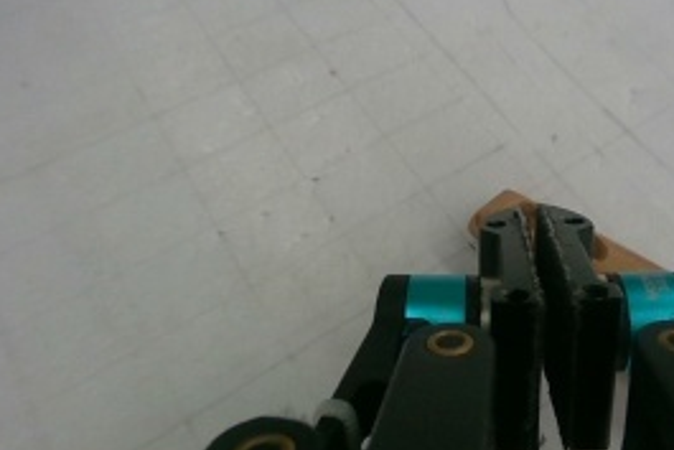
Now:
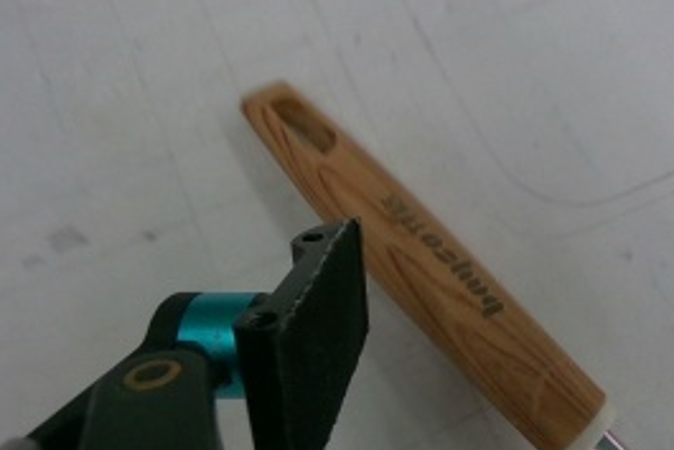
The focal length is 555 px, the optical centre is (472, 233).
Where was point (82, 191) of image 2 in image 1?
[291, 358]
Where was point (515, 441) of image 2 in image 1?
out of view
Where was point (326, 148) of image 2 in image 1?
[599, 255]
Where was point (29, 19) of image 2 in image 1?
[190, 169]
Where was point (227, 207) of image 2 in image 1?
hidden
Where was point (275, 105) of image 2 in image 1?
[516, 215]
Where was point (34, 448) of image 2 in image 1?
on the gripper
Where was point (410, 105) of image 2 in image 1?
[635, 197]
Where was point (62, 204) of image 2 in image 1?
[269, 378]
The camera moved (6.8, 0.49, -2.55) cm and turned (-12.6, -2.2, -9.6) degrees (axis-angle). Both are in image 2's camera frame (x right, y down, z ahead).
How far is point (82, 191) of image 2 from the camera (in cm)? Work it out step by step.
Match in image 1: (291, 358)
Lens distortion: small
Corrected for the turn = (291, 358) rotated by (12.6, 2.2, 9.6) degrees = (310, 205)
Disparity in x = 310 - 82 = 228 px
Pixels from centre = 310 - 472 = -162 px
Depth = (focal length · move right - pixels from centre · move ahead) / disparity = (555 · 6.8 - (-162) · (-2.55)) / 228 = (3774 - 413.1) / 228 = 3360.9 / 228 = 14.7 cm
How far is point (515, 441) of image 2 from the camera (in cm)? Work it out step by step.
Match in image 1: out of view, so can't triangulate
Depth by eye ≈ 13.8 cm
